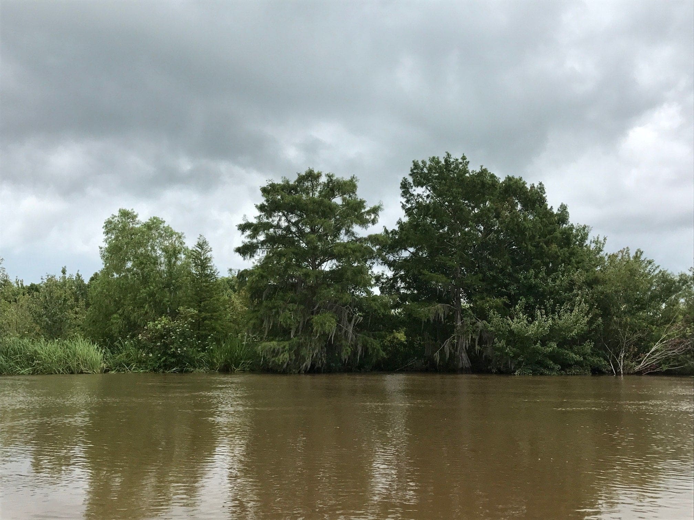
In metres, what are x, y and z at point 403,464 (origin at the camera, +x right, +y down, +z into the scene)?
(0.60, 2.18, 6.30)

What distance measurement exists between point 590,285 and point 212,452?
2399cm

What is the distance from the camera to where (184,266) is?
37656mm

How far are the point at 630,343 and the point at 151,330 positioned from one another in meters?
21.9

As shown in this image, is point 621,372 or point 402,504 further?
point 621,372

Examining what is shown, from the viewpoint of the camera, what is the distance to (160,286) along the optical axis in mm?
35969

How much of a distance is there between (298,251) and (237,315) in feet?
29.2

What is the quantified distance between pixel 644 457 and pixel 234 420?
6074 millimetres

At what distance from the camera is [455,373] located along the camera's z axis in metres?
27.5

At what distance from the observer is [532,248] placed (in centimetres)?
2759

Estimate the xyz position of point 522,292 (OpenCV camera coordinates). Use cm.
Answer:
(826, 153, 2781)

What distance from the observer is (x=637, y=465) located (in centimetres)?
619

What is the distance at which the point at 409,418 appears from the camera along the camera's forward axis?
10031mm

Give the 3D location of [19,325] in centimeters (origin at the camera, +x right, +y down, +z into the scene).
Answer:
(-1992, 399, 3591)

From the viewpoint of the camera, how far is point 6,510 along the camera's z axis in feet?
15.1

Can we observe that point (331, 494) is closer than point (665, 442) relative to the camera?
Yes

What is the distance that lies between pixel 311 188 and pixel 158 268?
1403 centimetres

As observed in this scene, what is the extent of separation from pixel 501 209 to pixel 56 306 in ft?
80.4

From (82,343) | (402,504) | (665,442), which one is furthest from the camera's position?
(82,343)

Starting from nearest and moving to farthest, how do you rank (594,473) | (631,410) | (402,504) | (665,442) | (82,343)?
(402,504)
(594,473)
(665,442)
(631,410)
(82,343)

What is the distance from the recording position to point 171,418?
9.88 metres

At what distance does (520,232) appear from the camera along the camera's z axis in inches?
1088

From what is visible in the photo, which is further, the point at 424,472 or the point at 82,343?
the point at 82,343
